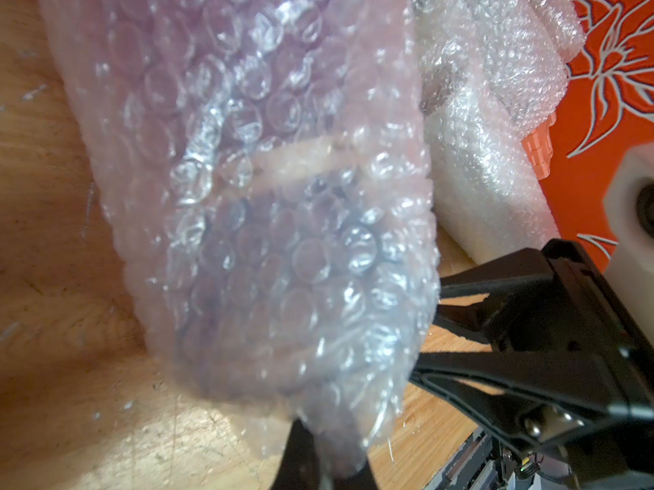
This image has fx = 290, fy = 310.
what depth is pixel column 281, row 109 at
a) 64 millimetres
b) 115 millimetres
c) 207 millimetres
a) 64 millimetres
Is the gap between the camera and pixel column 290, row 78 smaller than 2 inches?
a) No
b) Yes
a) No
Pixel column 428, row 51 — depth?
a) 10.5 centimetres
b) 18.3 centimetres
b) 18.3 centimetres
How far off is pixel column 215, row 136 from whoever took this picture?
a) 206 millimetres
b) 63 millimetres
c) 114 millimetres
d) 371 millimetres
b) 63 millimetres
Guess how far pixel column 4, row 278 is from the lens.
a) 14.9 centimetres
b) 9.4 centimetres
b) 9.4 centimetres
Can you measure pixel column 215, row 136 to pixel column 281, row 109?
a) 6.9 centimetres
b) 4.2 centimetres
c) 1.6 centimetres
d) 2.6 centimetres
c) 1.6 centimetres
